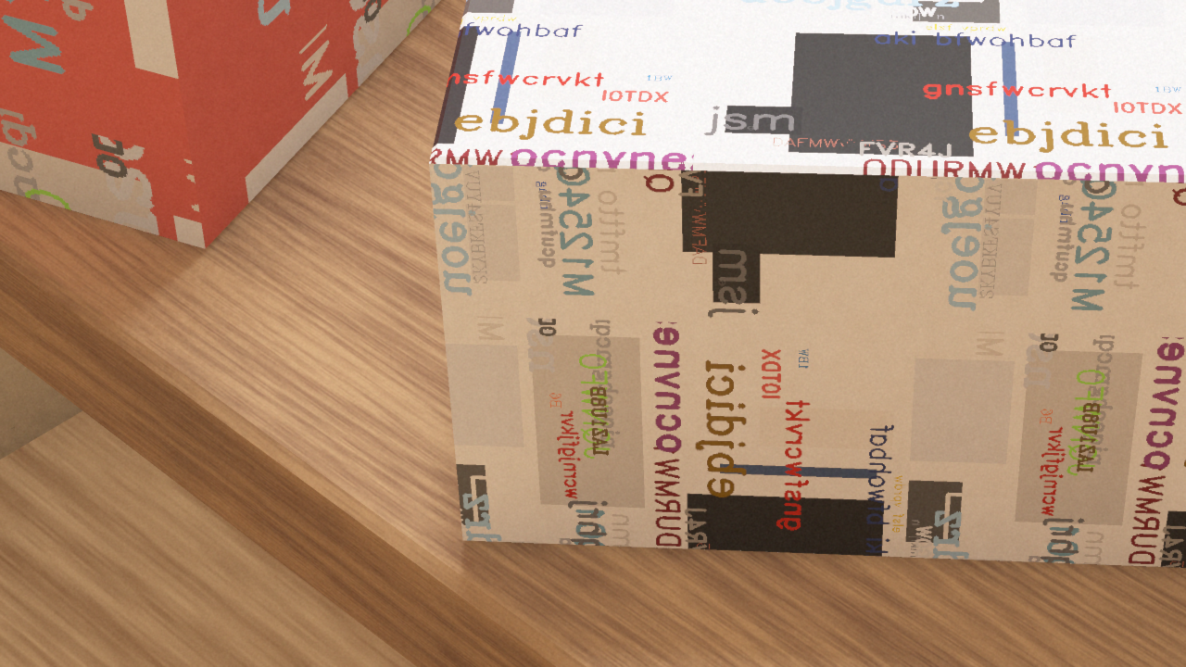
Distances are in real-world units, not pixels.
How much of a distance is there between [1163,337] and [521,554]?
108 mm

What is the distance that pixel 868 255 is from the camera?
0.401 metres

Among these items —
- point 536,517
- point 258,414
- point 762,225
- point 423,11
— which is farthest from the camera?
point 423,11

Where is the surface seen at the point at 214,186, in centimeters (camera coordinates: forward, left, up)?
(50.4, 6.9, 2.7)

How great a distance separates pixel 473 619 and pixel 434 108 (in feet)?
0.443

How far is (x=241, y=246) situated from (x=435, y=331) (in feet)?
0.148

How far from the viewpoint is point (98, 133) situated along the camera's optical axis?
1.643ft

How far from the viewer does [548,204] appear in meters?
0.400

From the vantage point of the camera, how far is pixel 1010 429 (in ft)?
1.376

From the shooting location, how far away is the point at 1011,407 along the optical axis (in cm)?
41.7

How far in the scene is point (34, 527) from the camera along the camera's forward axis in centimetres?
141.0

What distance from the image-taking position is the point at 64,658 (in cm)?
133.8

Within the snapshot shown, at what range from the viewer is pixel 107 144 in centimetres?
50.2

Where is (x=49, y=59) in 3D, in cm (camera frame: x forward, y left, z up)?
(49.5, 9.7, 4.9)

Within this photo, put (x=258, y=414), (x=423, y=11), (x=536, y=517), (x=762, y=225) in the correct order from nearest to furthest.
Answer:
(x=762, y=225) < (x=536, y=517) < (x=258, y=414) < (x=423, y=11)

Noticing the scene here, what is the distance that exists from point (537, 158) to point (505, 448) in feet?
0.184

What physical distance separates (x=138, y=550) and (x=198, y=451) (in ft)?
3.036

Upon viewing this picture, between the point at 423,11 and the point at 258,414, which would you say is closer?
the point at 258,414

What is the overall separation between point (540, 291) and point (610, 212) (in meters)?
0.019

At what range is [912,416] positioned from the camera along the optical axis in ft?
1.377

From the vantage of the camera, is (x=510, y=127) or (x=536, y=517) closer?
(x=510, y=127)

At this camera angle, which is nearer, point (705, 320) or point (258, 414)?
point (705, 320)

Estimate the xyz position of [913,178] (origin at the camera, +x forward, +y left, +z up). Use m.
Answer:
(0.391, -0.045, 0.022)
